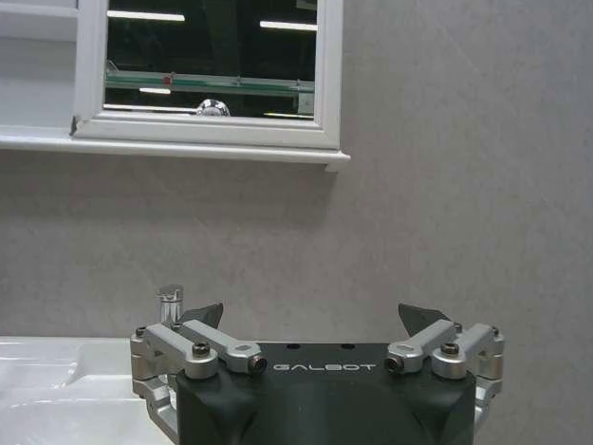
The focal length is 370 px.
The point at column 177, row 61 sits 70.9 cm from the camera.
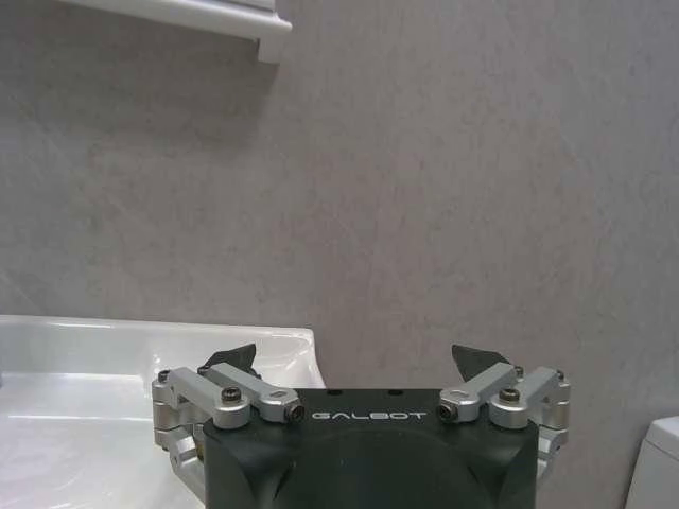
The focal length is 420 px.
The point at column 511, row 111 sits 63.2 cm from the camera.
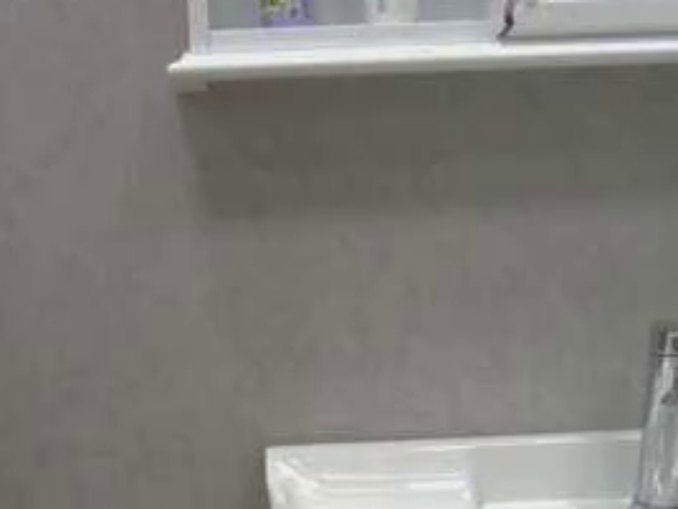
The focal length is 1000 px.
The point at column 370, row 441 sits 105.2 cm from the camera.
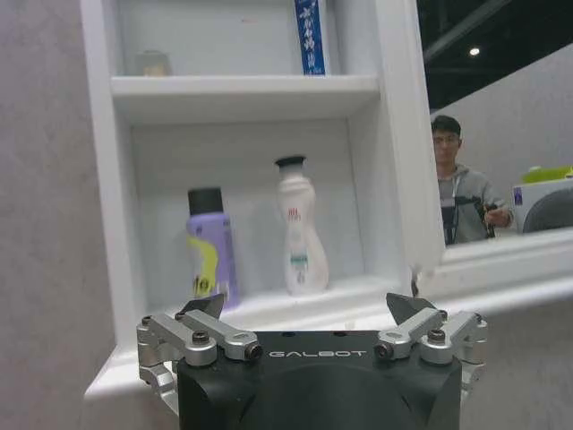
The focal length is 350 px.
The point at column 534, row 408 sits 52.6 cm from the camera.
